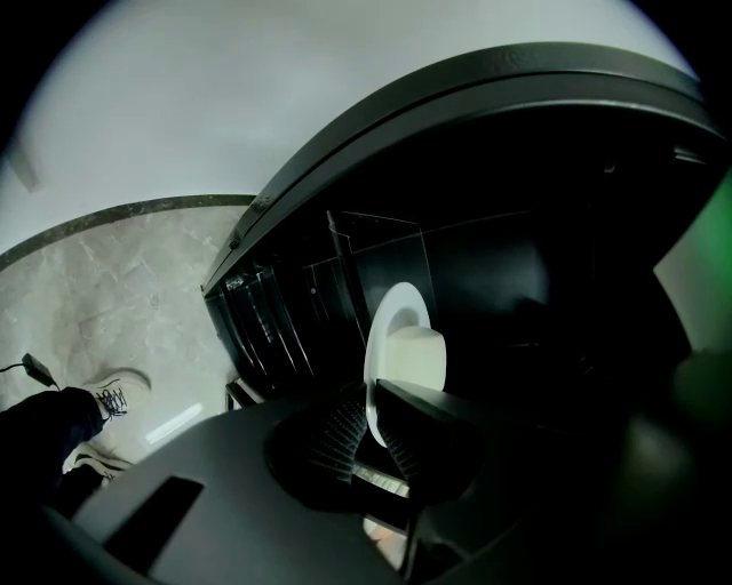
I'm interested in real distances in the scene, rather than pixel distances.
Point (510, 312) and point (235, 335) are 30in apart.
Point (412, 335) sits 5in from the camera.
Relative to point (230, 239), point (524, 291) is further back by 4in.
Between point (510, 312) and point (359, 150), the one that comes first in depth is point (359, 150).
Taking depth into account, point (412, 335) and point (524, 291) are 12in apart.
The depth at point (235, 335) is 19in.
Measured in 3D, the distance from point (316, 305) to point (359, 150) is 22in.
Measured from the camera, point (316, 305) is 23in away.
